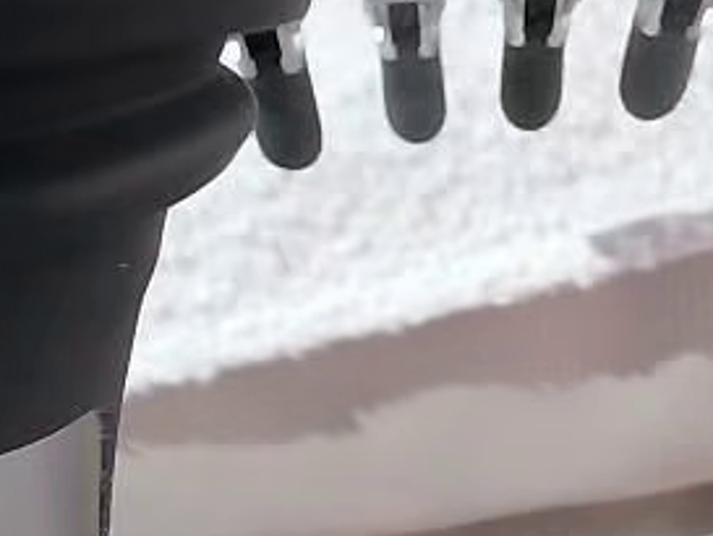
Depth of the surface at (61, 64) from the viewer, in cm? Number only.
5.5

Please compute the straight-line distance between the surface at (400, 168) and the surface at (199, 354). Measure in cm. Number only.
7.2

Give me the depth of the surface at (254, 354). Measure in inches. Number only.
8.7

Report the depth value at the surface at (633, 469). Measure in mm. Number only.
264

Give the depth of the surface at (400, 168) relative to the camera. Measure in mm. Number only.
205

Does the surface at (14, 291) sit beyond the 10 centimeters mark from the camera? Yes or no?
no

